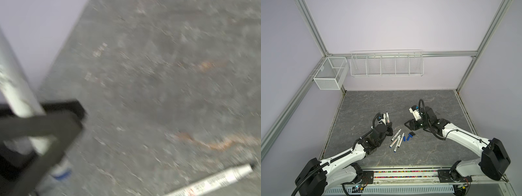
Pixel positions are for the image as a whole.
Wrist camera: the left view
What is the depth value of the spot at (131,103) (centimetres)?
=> 38 centimetres
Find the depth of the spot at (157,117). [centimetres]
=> 33 centimetres
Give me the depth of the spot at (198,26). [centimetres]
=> 33 centimetres
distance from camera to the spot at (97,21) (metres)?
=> 0.56 metres
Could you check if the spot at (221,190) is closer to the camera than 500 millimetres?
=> yes
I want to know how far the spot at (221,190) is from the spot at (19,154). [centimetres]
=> 19 centimetres
